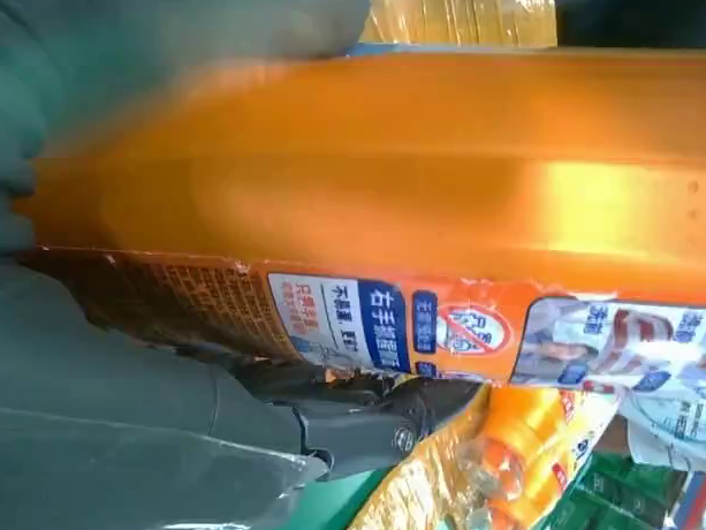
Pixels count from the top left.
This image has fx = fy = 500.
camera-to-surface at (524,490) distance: 0.502 m.
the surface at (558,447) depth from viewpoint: 0.523 m.
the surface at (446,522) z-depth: 0.519 m.
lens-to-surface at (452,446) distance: 0.463 m.
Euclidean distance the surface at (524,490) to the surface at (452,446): 0.111 m.
